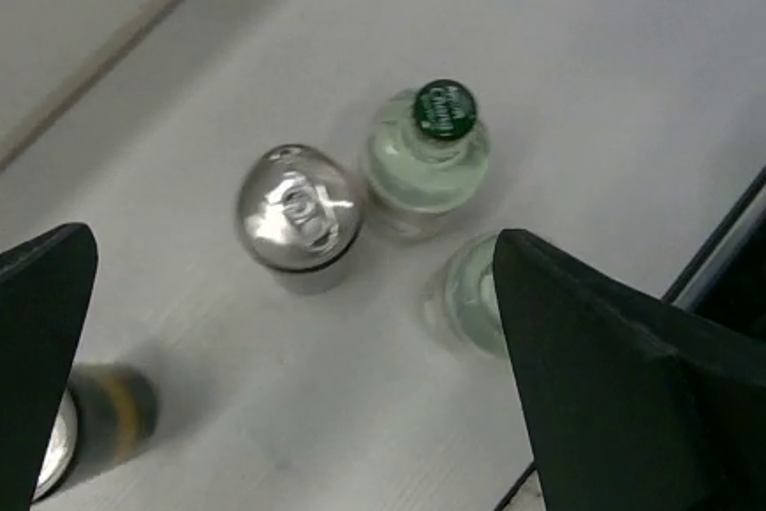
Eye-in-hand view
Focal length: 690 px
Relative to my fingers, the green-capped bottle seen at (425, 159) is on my right.
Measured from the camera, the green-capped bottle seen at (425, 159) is 11.6 in away.
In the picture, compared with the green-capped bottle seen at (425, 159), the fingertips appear lower.
